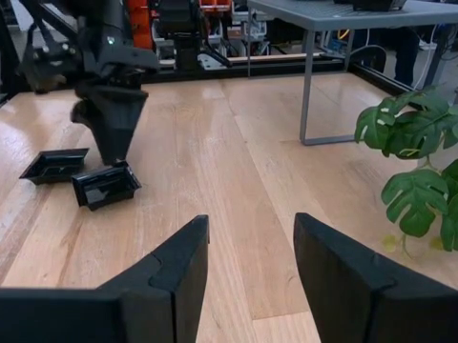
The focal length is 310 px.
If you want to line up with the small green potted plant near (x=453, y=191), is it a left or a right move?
right
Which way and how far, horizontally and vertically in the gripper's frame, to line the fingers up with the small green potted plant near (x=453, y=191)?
17.2 cm to the right, 4.1 cm down
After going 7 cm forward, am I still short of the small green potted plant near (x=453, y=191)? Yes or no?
yes
